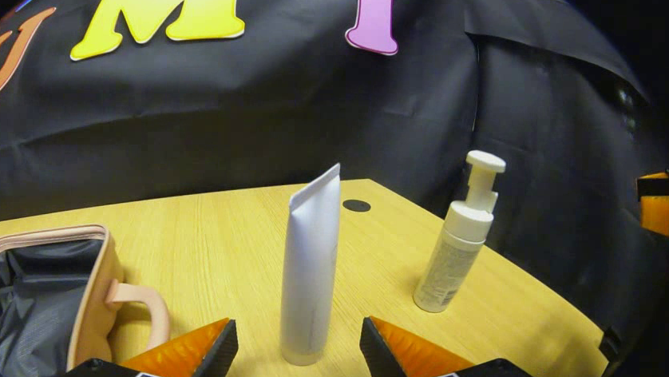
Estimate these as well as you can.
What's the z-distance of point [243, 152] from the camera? 454 mm
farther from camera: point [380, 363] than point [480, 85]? nope
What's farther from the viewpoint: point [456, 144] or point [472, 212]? point [456, 144]
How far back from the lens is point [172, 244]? 278 mm
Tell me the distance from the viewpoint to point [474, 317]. 216 mm
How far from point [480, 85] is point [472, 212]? 660 mm
